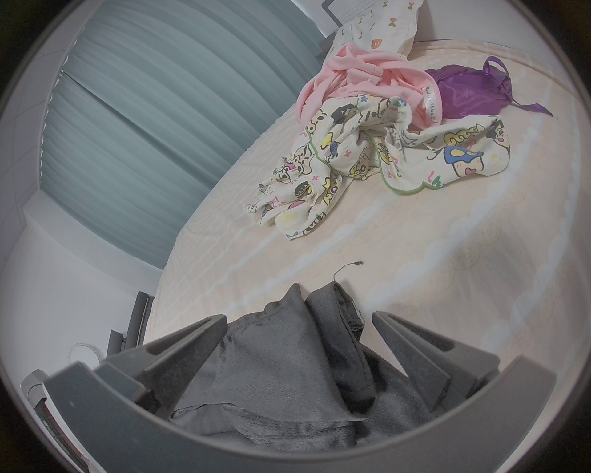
depth of the spot at (x=163, y=247)
(in centimetres) Number only.
177.6
What's the distance from my viewpoint to the spot at (x=394, y=299), in centimetres? Number only.
10.7
In this picture, how far from the camera is the spot at (x=200, y=314), in centimetres? Number only.
29.2
What's the depth to the spot at (x=330, y=238), in centimetres? Number only.
17.8
Looking at this photo, what's the depth of the spot at (x=207, y=137), in centimetres? Number only.
110.7
Less than 10 cm from the camera: is that where the spot at (x=311, y=251) is? Write 1 for yes and 0 for no.
0
How far away does the spot at (x=419, y=246) sit from the point where this was shot, in centimetres? Number only.
11.2
How far does the spot at (x=163, y=247) sit from the spot at (x=419, y=246), in centimetres? Number only.
251.6
